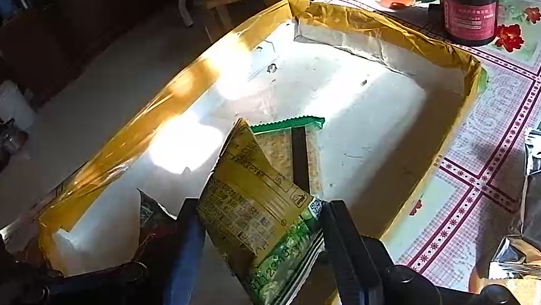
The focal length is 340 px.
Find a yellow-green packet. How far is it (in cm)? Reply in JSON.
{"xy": [262, 213], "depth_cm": 10.7}
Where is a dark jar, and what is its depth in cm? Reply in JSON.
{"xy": [470, 3], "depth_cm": 23.3}
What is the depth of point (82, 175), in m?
0.229
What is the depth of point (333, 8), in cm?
27.7
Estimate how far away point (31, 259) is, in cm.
23.0
